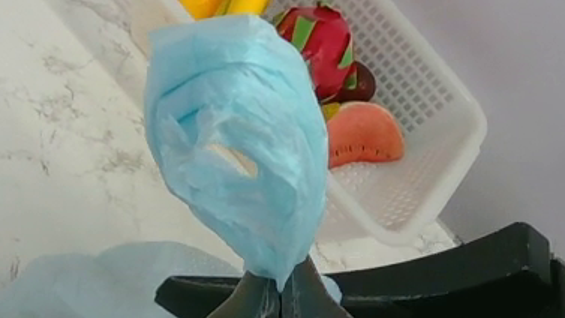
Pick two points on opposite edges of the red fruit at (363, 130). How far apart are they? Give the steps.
Physical size: about 6.4 cm
Edges: (361, 103), (367, 161)
Size in the image = sqrt((367 - 361)^2 + (161 - 103)^2) = 58 px
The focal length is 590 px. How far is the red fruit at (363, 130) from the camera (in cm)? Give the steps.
Depth = focal length * physical size / size in the image = 590 * 6.4 / 58 = 65.1 cm
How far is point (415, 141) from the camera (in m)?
0.67
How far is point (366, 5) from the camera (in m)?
0.64
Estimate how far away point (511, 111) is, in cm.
62.9
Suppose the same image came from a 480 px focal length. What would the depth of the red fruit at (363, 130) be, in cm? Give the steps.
Depth = focal length * physical size / size in the image = 480 * 6.4 / 58 = 53.0 cm
